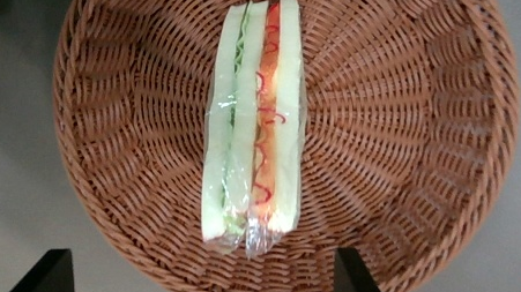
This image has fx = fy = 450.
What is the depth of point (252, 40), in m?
0.272
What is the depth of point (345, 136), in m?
0.316
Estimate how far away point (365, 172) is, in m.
0.323
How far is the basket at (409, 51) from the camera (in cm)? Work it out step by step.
Actual span ≈ 28.9 cm
Edges: (67, 168), (501, 21)
Span in pixels = √((501 − 67)² + (168 − 21)²) = 458 px
Distance from the camera = focal length × actual span / span in pixels = 450 × 28.9 / 458 = 28.4 cm
